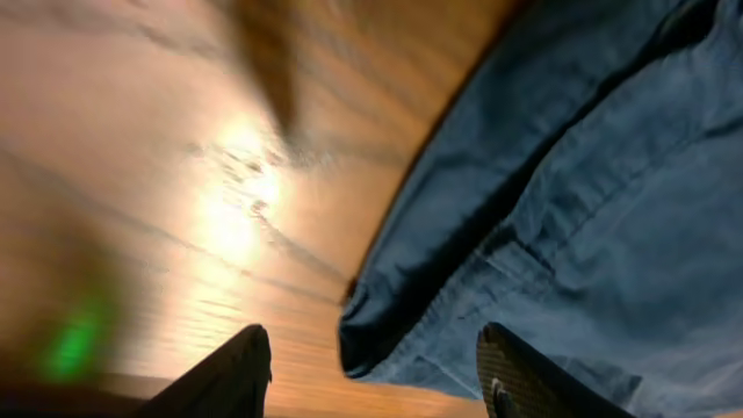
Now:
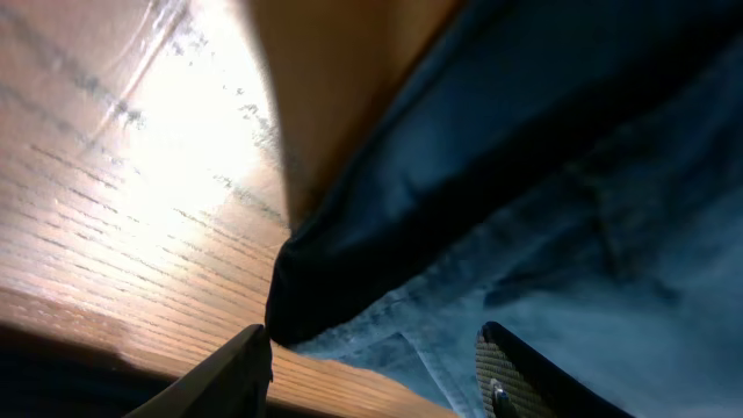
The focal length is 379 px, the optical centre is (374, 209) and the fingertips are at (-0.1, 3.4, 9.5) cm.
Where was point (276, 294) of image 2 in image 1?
[343, 350]
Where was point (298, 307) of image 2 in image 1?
[357, 353]
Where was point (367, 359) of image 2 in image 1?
[405, 378]
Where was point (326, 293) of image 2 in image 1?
[371, 340]
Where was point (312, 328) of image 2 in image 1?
[367, 366]
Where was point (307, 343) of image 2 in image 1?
[366, 375]
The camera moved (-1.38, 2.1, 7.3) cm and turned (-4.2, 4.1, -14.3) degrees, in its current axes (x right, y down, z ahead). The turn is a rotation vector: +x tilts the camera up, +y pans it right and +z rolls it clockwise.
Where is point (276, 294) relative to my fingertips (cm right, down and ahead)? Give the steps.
Match in image 1: (343, 350)
Lens distortion: small, but the parallax is too slight for a reliable depth
Depth by eye ≈ 11.0 cm
Right of the camera = (x − centre x) × depth / focal length = (276 − 374) × 11.0 / 379 = -2.8 cm
Down from the camera = (y − centre y) × depth / focal length = (294 − 209) × 11.0 / 379 = 2.5 cm
Offset = (right, down, depth) − fingertips = (-2.8, 2.5, 11.0) − (-0.1, 3.4, 9.5) = (-2.7, -0.9, 1.5) cm
Would the fingertips close on that exact spot? no
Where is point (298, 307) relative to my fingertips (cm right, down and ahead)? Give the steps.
Match in image 1: (357, 353)
Lens distortion: small
Without the rotation = (357, 353) rotated by (4.2, -4.1, 14.3) degrees = (299, 312)
Shift in y = 312 − 307 = 5 px, too small to triangulate
Depth by eye ≈ 10.8 cm
Right of the camera = (x − centre x) × depth / focal length = (298 − 374) × 10.8 / 379 = -2.2 cm
Down from the camera = (y − centre y) × depth / focal length = (307 − 209) × 10.8 / 379 = 2.8 cm
Offset = (right, down, depth) − fingertips = (-2.2, 2.8, 10.8) − (-0.1, 3.4, 9.5) = (-2.1, -0.6, 1.3) cm
Would the fingertips close on that exact spot? maybe
